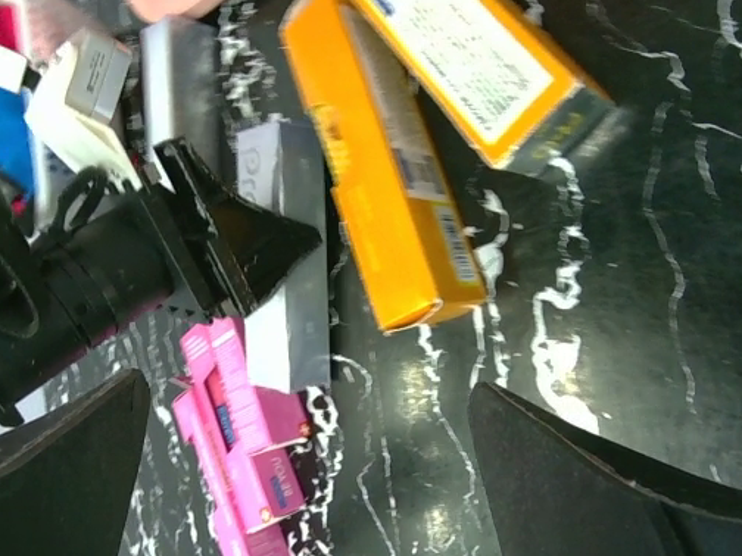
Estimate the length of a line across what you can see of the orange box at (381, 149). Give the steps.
Actual size ≈ 5.6 cm
Edge pixels: (330, 168), (427, 133)
Apparent size = √((427 - 330)² + (168 - 133)²) = 103 px
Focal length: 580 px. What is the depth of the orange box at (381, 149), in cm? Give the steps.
Distance from the camera = focal length · actual size / apparent size = 580 · 5.6 / 103 = 31.5 cm
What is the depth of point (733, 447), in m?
0.23
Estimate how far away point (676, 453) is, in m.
0.25
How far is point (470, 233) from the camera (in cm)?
31.2
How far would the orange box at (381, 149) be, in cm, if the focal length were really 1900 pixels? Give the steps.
Distance from the camera = focal length · actual size / apparent size = 1900 · 5.6 / 103 = 103.3 cm
